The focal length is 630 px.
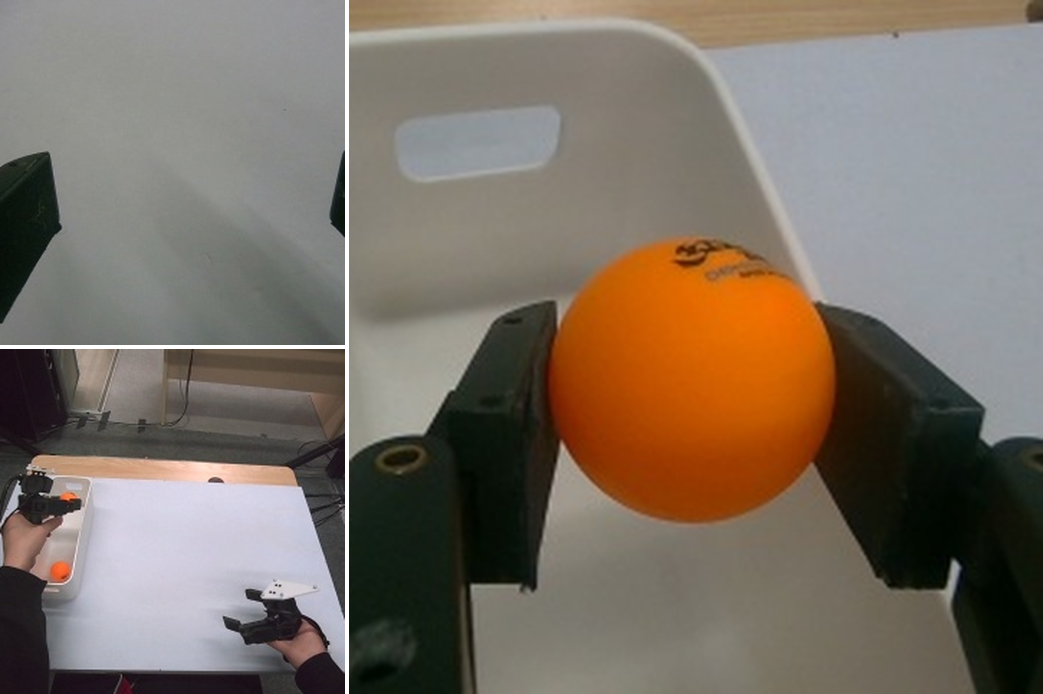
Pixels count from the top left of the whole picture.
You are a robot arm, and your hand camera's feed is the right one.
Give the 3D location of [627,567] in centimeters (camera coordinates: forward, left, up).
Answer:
(18.3, 2.0, -6.5)

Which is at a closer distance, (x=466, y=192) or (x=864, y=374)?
(x=864, y=374)

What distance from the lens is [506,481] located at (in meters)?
0.071

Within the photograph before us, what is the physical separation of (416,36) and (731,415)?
0.348 feet

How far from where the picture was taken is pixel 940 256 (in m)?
0.271

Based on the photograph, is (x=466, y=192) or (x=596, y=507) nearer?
(x=466, y=192)

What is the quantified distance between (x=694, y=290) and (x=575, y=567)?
0.134 m

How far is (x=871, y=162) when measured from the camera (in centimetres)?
28.2

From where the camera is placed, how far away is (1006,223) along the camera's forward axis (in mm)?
289

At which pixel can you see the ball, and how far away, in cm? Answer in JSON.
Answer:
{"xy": [694, 380], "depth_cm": 6.7}

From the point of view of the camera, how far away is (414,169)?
0.721 feet

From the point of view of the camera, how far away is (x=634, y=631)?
0.579 ft

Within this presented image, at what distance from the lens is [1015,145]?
31.3 cm

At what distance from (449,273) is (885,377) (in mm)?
144

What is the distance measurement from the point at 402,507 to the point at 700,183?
4.40 inches

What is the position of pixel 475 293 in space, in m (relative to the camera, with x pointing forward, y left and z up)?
(0.194, 0.071, 0.017)

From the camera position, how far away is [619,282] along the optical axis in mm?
74

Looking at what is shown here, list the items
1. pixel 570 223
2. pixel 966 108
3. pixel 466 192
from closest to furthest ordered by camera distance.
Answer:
pixel 466 192 < pixel 570 223 < pixel 966 108
